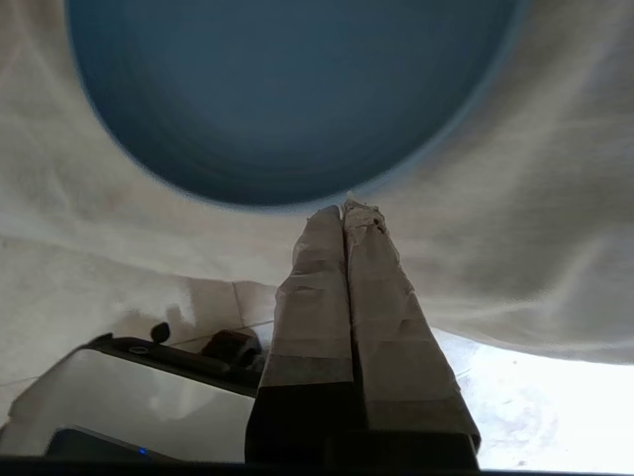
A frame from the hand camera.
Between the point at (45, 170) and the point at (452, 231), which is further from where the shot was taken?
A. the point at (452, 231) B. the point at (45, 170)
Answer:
B
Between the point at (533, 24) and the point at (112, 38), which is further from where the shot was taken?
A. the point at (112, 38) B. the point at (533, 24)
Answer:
A
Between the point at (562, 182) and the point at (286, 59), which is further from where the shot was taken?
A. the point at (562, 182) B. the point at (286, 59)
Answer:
B
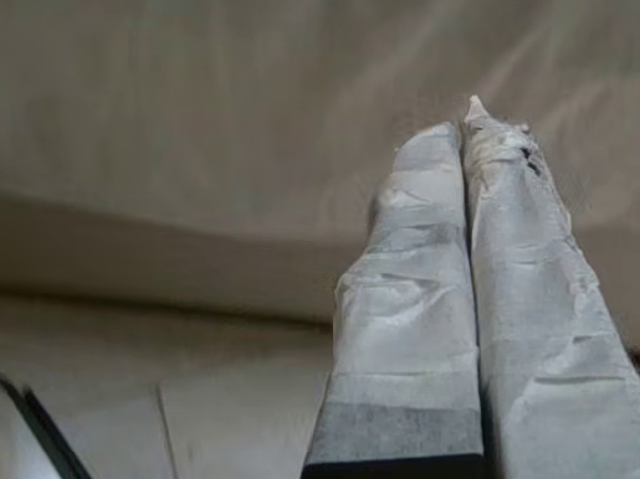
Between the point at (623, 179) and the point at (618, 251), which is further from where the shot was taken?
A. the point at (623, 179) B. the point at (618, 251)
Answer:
B
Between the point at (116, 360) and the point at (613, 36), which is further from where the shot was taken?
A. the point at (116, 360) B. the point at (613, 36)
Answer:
A
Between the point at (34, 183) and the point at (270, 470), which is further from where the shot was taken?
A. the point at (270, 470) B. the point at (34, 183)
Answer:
A
